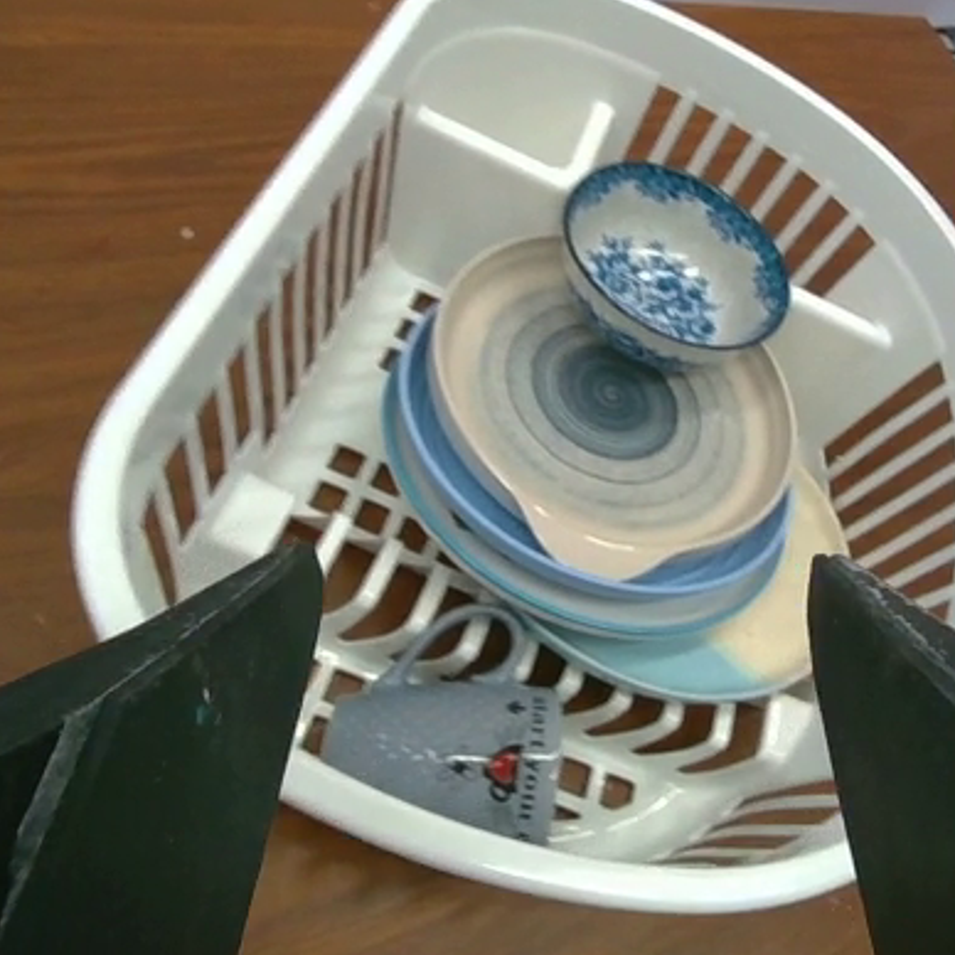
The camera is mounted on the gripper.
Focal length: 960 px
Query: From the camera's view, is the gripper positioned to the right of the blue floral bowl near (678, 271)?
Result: No.
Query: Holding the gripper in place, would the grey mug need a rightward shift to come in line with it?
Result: Yes.
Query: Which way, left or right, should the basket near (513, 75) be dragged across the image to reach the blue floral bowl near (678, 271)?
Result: Right.
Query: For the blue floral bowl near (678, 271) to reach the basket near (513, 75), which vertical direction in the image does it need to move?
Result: Up.
